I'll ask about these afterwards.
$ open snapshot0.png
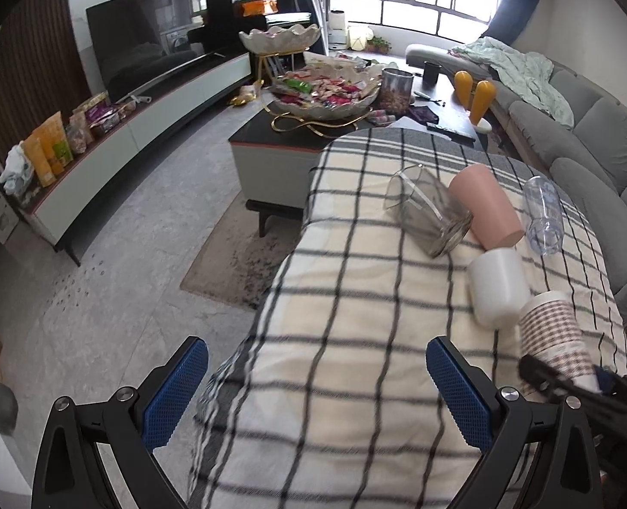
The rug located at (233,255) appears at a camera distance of 90.8cm.
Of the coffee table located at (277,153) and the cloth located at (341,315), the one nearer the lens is the cloth.
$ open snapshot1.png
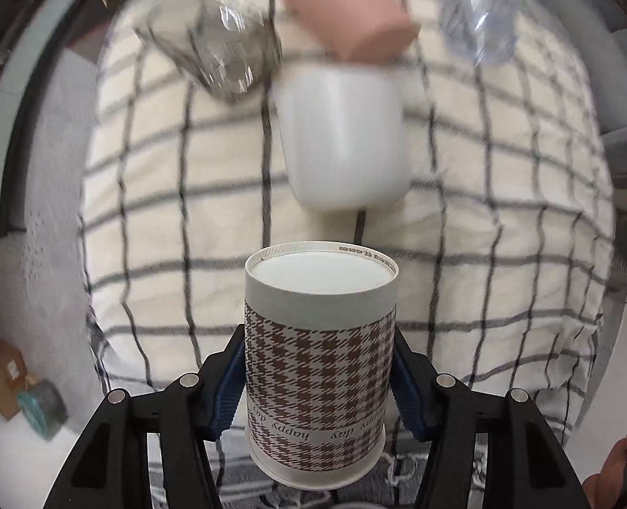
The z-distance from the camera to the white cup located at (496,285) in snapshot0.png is 20.6cm.
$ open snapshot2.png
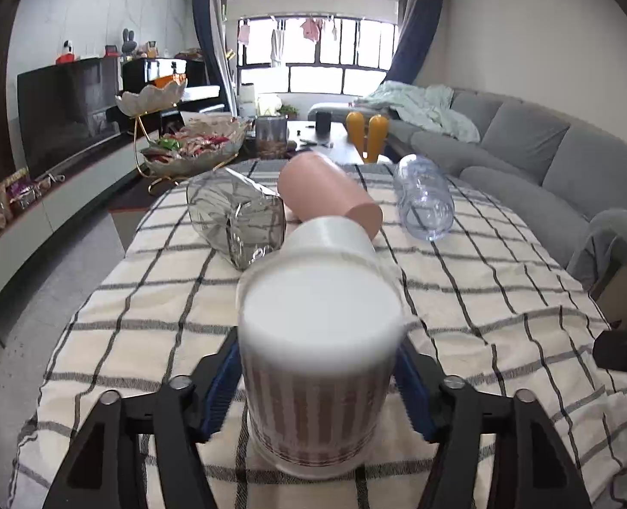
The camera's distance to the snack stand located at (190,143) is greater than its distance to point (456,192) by 19.7cm.
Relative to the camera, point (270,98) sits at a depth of 402.7cm.
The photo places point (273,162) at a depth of 47.7cm.
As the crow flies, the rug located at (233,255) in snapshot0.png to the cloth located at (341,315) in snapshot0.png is 73.1cm.
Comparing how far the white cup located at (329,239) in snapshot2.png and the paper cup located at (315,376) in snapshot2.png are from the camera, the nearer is the paper cup.
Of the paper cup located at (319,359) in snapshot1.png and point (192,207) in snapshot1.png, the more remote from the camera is point (192,207) in snapshot1.png.
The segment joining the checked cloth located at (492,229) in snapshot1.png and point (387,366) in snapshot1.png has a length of 17.3cm.
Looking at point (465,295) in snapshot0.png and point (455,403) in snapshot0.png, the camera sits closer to point (455,403) in snapshot0.png.
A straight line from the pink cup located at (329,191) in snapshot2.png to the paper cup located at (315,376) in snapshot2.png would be 19.5cm long.
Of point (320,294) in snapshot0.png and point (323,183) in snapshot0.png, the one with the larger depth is point (323,183) in snapshot0.png.
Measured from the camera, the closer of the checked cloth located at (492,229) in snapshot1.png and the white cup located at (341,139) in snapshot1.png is the white cup.
